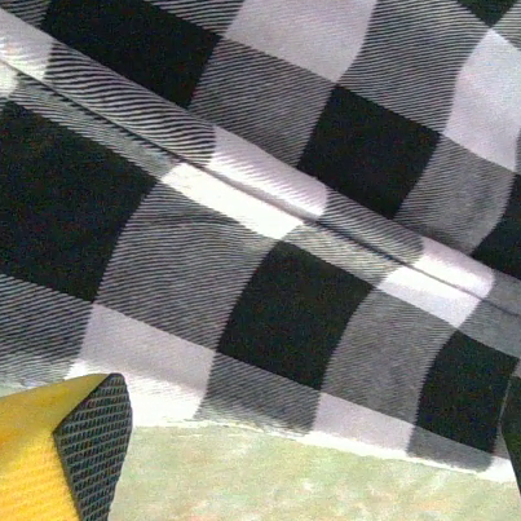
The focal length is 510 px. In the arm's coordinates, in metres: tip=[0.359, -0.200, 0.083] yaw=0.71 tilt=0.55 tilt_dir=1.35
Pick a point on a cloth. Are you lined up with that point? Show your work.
Cloth: pixel (314, 168)
Where the gripper would land: (221, 269)
Offset right in the picture ≈ 0.030 m
Offset up in the picture ≈ 0.029 m
Picture right, in the arm's axes = (cos(yaw), sin(yaw)) = (cos(0.71), sin(0.71)) = (0.758, 0.652)
Picture up, in the arm's axes = (-sin(yaw), cos(yaw)) = (-0.652, 0.758)
Move = offset right × picture right + offset up × picture up = 0.030 × (0.758, 0.652) + 0.029 × (-0.652, 0.758) = (0.004, 0.042) m
Target = tip + move = (0.359, -0.200) + (0.004, 0.042) = (0.363, -0.158) m
Length of the move = √(0.004² + 0.042²) = 0.042 m
Lined up (within 0.02 m)? 0.042 ≥ 0.02, so no
